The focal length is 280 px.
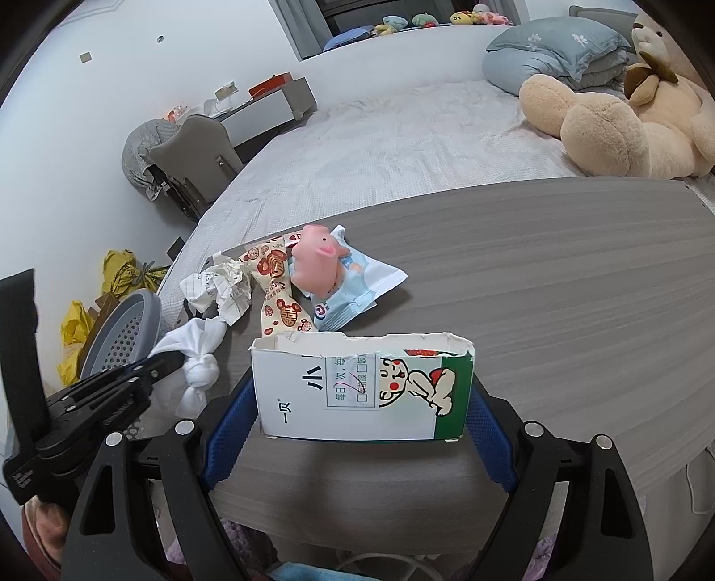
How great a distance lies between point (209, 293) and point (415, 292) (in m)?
0.193

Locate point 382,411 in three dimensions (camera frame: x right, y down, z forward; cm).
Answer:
(0.8, 3.7, 9.2)

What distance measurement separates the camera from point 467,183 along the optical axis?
1.439 feet

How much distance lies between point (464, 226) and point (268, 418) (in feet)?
0.725

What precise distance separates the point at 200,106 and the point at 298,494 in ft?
5.118

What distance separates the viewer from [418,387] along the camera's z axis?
90 mm

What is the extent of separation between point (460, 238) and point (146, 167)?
1.575 metres

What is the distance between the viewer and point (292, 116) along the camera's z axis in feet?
3.635

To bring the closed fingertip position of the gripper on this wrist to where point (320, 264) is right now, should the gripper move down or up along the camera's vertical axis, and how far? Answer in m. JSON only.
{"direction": "up", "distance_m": 0.064}

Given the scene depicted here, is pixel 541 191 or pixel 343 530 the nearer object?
pixel 343 530

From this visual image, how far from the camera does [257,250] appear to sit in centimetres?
23.7

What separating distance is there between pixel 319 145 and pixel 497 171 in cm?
65.5

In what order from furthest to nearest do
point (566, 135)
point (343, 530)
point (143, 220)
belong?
point (143, 220), point (566, 135), point (343, 530)

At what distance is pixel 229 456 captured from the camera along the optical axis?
72 millimetres

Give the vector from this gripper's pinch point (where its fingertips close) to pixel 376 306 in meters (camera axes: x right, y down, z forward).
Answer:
(0.012, -0.035, 0.079)

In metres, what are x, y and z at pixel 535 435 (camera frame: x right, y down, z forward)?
(0.054, 0.040, 0.064)

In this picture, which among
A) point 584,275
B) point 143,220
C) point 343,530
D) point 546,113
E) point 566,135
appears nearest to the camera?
point 343,530

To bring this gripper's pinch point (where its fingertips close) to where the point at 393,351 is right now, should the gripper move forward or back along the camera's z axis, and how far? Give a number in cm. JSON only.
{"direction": "back", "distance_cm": 3.6}

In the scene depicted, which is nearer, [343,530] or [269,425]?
[269,425]

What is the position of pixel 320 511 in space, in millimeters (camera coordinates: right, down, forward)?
(-23, 121, 127)

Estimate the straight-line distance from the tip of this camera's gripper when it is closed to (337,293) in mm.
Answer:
79

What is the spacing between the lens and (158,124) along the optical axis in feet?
3.223

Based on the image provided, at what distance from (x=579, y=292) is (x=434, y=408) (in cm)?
15.5

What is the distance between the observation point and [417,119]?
775 mm

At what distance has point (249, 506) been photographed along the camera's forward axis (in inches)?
5.42

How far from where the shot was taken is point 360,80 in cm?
124.1

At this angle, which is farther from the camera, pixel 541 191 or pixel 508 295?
pixel 541 191
